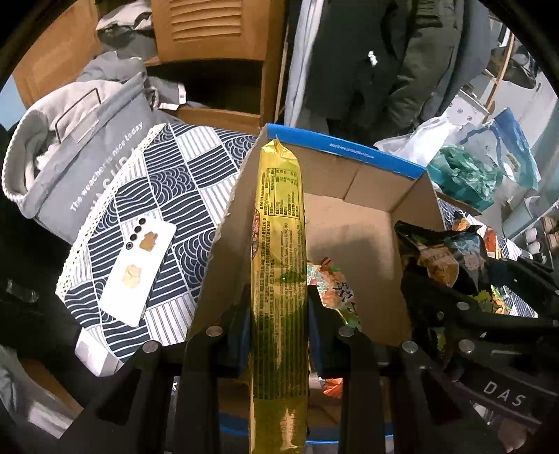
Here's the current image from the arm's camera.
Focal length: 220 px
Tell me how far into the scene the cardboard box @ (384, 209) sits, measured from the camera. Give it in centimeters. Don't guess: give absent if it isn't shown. 31.7 cm
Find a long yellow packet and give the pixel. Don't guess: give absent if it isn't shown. (279, 279)
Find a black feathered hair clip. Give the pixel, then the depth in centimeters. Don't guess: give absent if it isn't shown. absent
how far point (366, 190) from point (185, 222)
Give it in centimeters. 27.0 cm
